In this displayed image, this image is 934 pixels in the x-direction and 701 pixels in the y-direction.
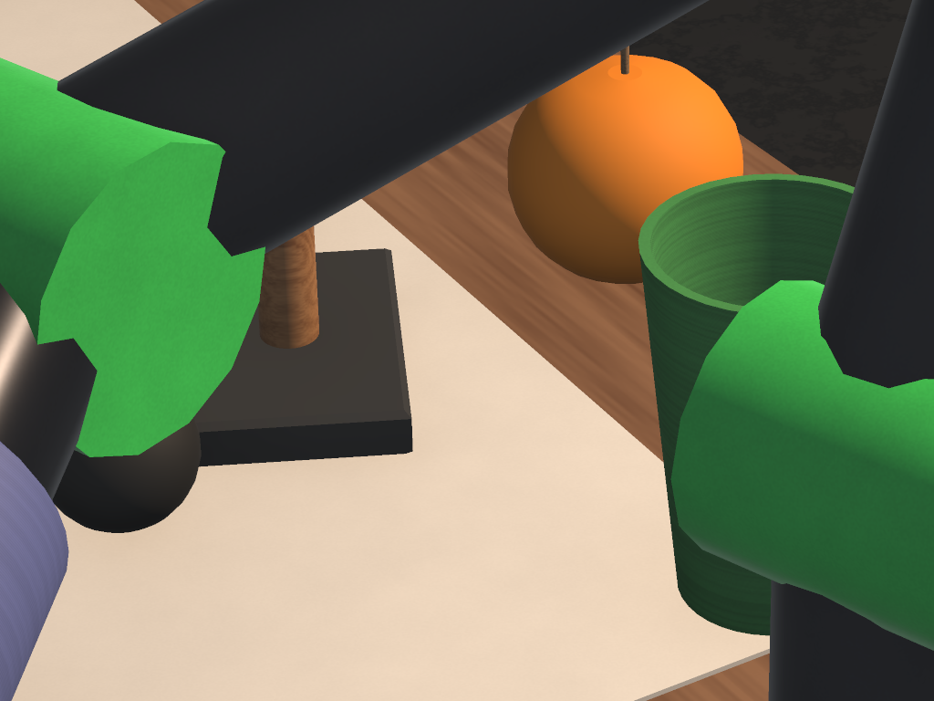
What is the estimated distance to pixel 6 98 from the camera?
2.448ft

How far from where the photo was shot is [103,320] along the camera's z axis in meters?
0.732

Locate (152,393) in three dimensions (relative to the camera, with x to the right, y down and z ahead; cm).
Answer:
(-6.2, 0.9, 75.1)

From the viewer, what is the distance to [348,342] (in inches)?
43.54

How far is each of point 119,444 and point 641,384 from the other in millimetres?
385

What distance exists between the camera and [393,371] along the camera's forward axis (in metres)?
1.092

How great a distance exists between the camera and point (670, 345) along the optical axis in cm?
96.5

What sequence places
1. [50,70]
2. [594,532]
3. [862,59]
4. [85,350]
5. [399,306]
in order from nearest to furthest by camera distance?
[85,350]
[594,532]
[399,306]
[50,70]
[862,59]

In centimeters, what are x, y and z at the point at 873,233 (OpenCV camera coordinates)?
(8.7, -2.5, 81.9)

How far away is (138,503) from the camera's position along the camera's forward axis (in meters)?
1.030

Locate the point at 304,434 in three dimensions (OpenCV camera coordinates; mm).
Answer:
(-46, 24, 1075)

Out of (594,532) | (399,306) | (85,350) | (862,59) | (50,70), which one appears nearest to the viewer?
(85,350)

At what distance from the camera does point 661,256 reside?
98.7 cm

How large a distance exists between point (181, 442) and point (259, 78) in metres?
0.300

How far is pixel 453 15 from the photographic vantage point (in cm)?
75.3

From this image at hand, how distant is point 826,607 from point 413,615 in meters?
0.203

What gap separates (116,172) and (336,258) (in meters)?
0.427

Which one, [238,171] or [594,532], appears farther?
[594,532]

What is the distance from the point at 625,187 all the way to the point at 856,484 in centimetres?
32.1

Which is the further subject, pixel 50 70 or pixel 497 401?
pixel 50 70

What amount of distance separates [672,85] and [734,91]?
1712mm

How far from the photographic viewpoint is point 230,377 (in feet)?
3.581

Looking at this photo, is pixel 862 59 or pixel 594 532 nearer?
pixel 594 532
